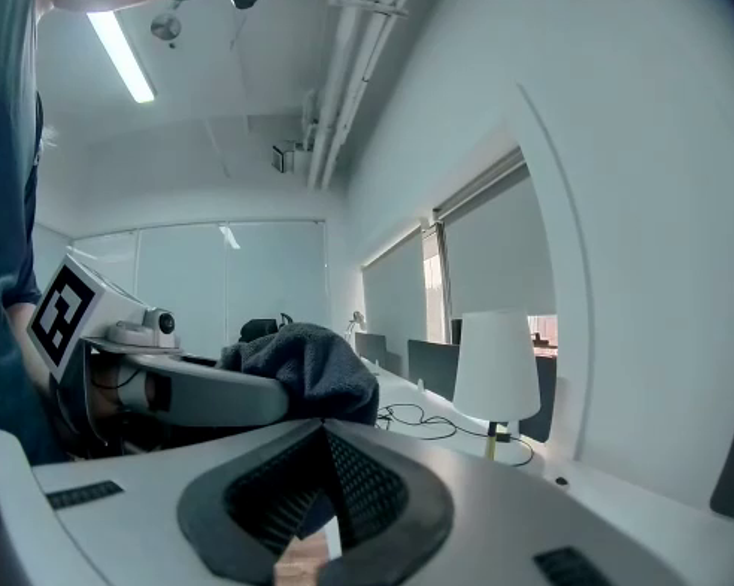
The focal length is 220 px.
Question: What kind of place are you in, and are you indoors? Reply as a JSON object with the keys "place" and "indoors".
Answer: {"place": "office or lab-like room", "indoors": true}

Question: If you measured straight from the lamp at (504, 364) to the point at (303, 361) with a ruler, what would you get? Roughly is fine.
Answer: 0.3 meters

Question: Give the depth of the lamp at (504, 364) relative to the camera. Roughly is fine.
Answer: 0.3 meters

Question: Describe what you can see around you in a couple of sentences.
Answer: I'm in a white room with pipes near the ceiling, a long ceiling light and windows with blinds along the right-hand wall. Dark grey fabric is draped over a pale piece of equipment ahead, a lamp with a white shade and some black cables are to the right, and someone in dark clothing is standing at the left edge.

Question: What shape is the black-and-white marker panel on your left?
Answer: Square, tilted at an angle

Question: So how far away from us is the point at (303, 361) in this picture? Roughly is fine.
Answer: 0.1 meters

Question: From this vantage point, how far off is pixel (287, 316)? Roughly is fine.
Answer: 2.0 meters

